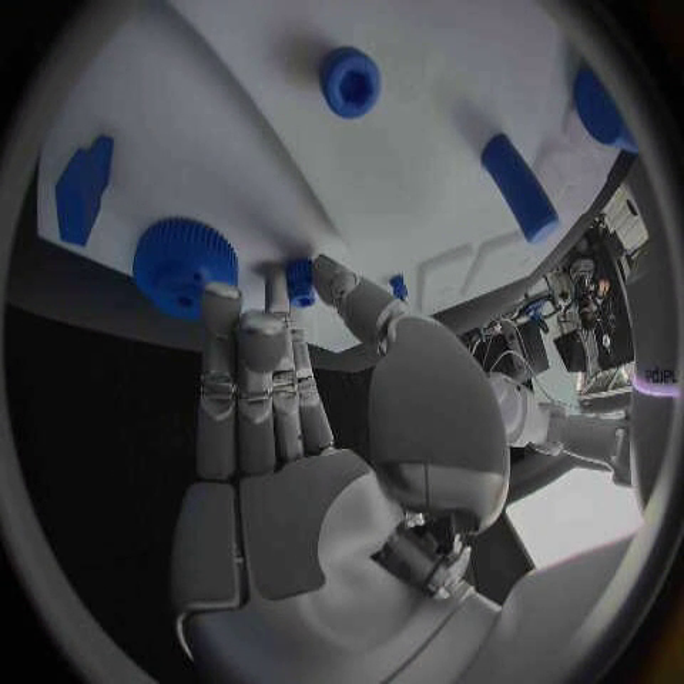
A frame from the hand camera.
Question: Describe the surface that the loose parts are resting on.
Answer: They are resting on a pale, whitish surface with some raised or recessed lines.

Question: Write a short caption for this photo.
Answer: A grey robotic hand reaches toward blue parts laid out on a pale surface.

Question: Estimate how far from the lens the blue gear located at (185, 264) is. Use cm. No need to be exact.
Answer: roughly 7 centimeters

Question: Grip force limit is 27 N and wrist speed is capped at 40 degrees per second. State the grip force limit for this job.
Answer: The grip force limit is 27 N.

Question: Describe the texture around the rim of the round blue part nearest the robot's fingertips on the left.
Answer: Ridged with evenly spaced teeth

